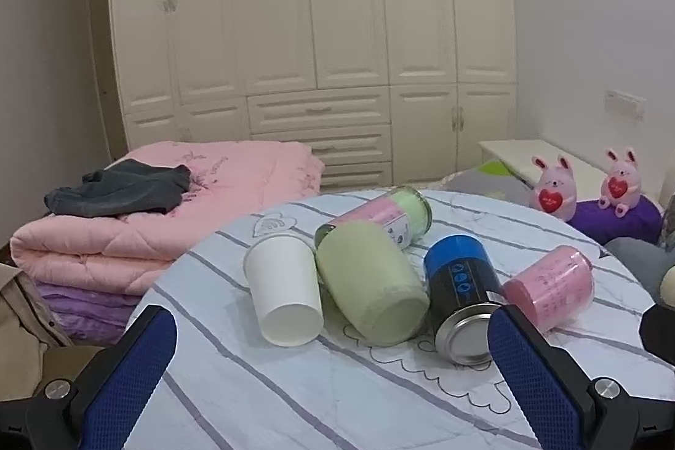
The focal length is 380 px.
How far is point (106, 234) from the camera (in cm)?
90.6
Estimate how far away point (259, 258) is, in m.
0.341
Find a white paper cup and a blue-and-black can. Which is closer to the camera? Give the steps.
White paper cup: pixel (281, 272), depth ~ 32.0 cm
Blue-and-black can: pixel (466, 292), depth ~ 26.6 cm
Depths: 26.6 < 32.0
Closer to the camera: blue-and-black can
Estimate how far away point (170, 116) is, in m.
2.070
